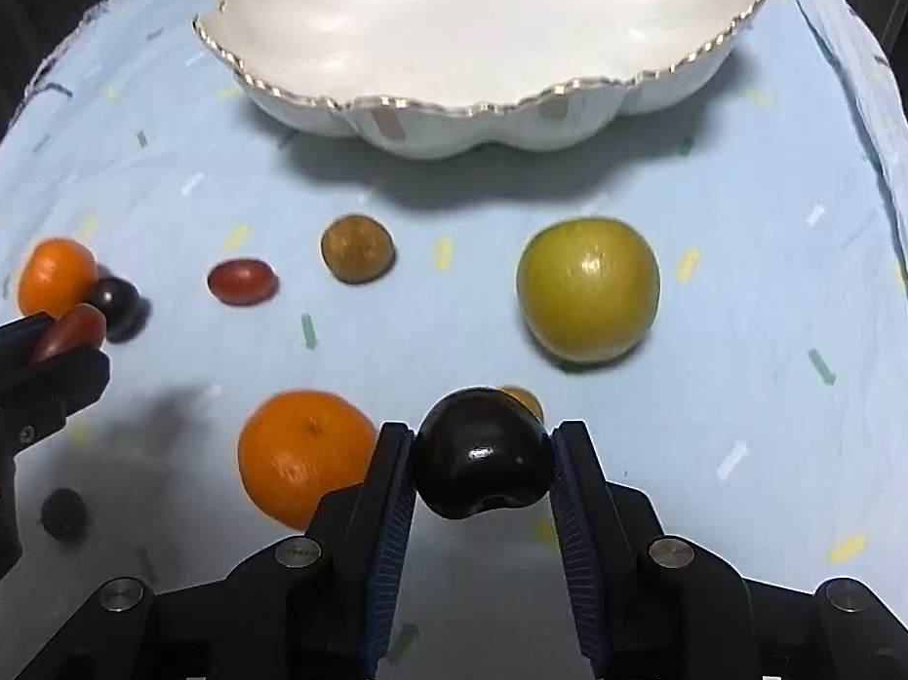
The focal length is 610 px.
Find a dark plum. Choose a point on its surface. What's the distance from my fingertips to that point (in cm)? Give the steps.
Where the fingertips would meet: at (487, 441), depth ≈ 12.9 cm
Dark plum: at (481, 452), depth ≈ 11.1 cm
Ahead = object depth − fingertip depth = 11.1 − 12.9 = -1.8 cm
Right of the fingertips ≈ -0.1 cm
Down from the fingertips ≈ -0.3 cm
Straight-line distance = √(ahead² + right² + down²) = √((-1.8)² + (-0.1)² + (-0.3)²) = 1.8 cm
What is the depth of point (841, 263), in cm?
21.4
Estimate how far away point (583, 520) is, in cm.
8.5
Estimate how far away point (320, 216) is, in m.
0.255
